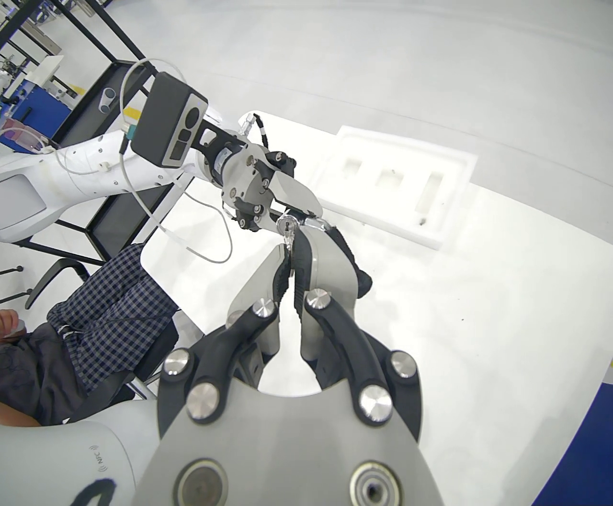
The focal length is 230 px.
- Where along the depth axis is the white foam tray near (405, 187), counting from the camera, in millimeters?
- 477 mm.
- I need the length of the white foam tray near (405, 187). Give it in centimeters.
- 30.3 cm.
